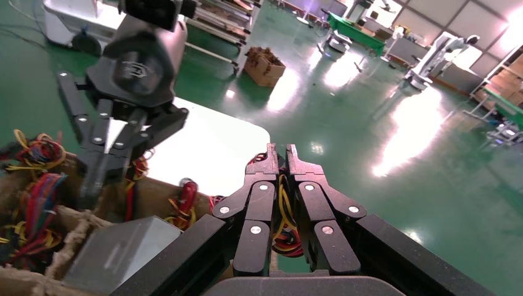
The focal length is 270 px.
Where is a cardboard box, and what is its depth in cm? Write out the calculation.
Location: (266, 71)
Edges: (249, 51), (277, 81)
Size in the image = √((277 − 249)² + (81 − 51)²) = 41 px
Actual size ≈ 46.6 cm
Distance from the camera = focal length × actual size ÷ size in the image = 270 × 46.6 ÷ 41 = 306.9 cm
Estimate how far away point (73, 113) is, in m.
0.213
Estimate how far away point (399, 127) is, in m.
3.998
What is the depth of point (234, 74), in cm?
301.7
